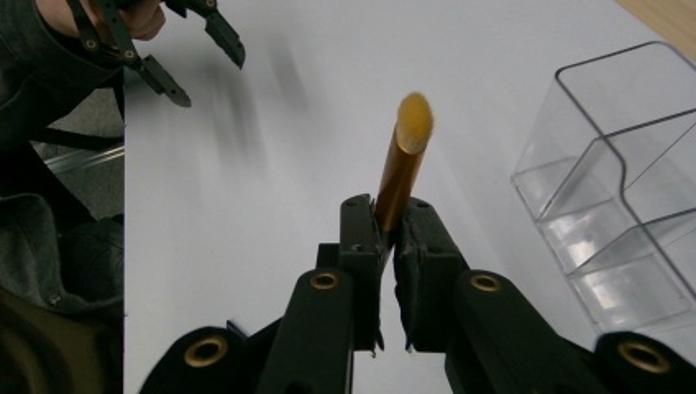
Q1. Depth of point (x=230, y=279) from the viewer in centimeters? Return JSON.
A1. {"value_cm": 26.8}

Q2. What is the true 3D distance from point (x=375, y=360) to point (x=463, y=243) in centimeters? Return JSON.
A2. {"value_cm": 10.0}

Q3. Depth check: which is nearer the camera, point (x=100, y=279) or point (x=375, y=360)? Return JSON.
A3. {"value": "point (x=375, y=360)"}

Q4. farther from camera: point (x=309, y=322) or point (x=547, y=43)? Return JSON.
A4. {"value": "point (x=547, y=43)"}

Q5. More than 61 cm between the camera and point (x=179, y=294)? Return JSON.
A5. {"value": false}

